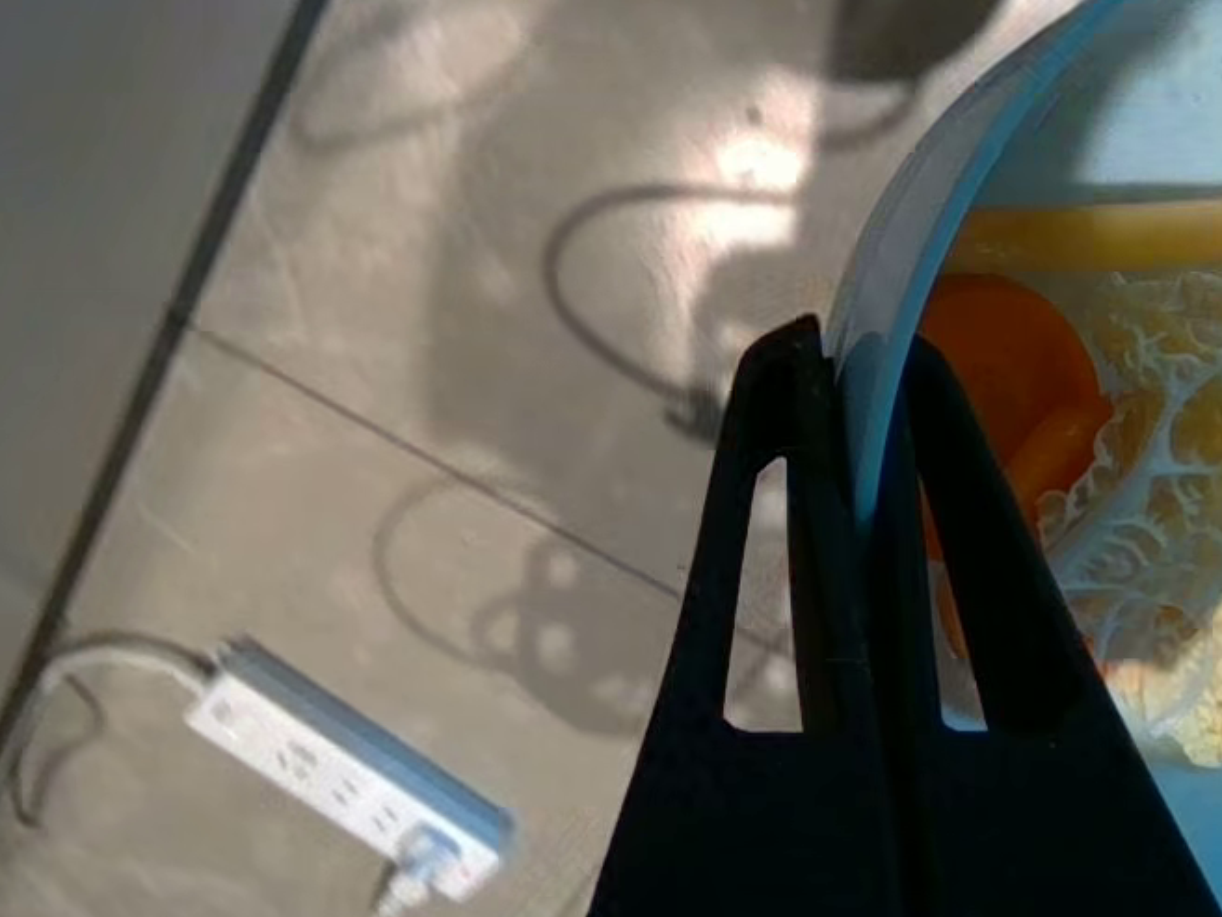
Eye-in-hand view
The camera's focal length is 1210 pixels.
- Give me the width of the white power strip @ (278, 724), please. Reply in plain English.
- Probably around 2.5 in.
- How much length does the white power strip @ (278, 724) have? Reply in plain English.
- 8.2 in.
